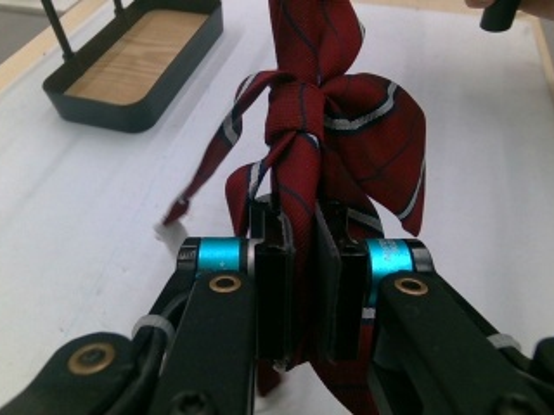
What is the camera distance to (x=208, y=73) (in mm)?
366

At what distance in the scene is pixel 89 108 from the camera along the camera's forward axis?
11.85 inches

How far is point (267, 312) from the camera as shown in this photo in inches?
3.22

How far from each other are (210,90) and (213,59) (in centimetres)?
5.3

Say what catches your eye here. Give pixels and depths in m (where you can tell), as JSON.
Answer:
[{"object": "bow tie", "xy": [341, 137]}, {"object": "tray", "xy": [142, 111], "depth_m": 0.301}]

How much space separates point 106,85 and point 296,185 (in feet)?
1.043

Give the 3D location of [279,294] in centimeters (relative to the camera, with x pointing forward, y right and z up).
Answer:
(8.1, 0.0, -1.9)

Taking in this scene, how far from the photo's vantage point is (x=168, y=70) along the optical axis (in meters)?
0.319

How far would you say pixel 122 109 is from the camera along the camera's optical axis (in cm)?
29.2

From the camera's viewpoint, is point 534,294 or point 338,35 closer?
point 338,35

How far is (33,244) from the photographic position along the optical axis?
0.246 meters

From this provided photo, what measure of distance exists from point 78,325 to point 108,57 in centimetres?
27.4

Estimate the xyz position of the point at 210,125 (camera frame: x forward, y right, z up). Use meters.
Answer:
(0.320, -0.058, 0.071)

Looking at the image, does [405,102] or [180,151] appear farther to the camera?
[180,151]

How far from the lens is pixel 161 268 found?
236mm

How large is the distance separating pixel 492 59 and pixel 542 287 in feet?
0.833

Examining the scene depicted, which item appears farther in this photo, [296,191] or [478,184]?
[478,184]

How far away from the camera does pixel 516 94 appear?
349mm
